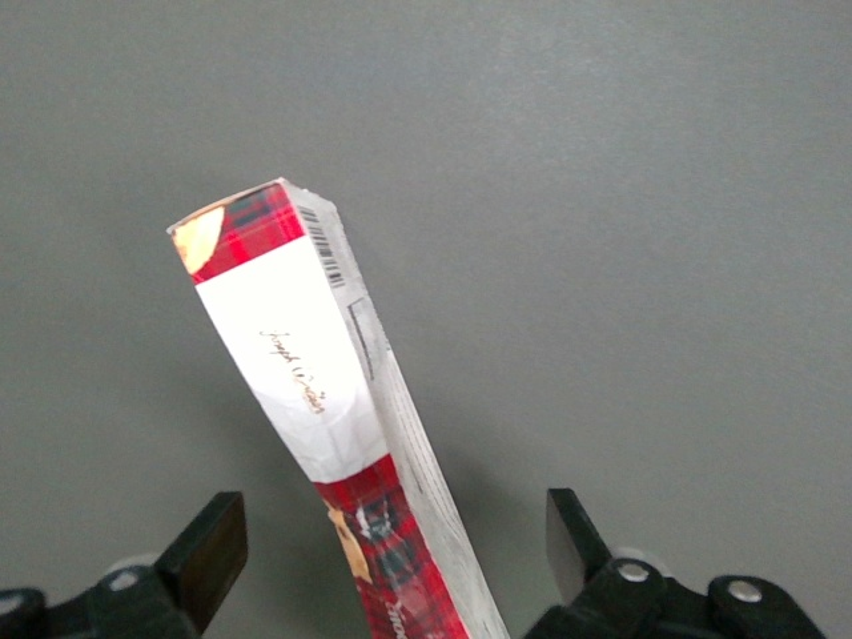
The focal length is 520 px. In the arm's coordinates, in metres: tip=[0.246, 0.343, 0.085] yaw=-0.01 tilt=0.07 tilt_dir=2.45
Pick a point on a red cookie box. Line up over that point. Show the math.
Red cookie box: at (349, 453)
Spot straight below the gripper: (393, 485)
Offset right in the image ~ -0.013 m
Offset up in the image ~ 0.012 m
Image right, in the arm's axes = (cos(yaw), sin(yaw)) = (cos(-0.01), sin(-0.01)) = (1.000, -0.010)
Image up, in the arm's axes = (-sin(yaw), cos(yaw)) = (0.010, 1.000)
Move = offset right * image right + offset up * image up = -0.013 * (1.000, -0.010) + 0.012 * (0.010, 1.000) = (-0.013, 0.012) m
New position = tip + move = (0.246, 0.343) + (-0.013, 0.012) = (0.233, 0.355) m
Distance to move = sqrt((-0.013)**2 + 0.012**2) = 0.018 m
Lined up before the move (within 0.02 m)? 0.018 < 0.02, so yes
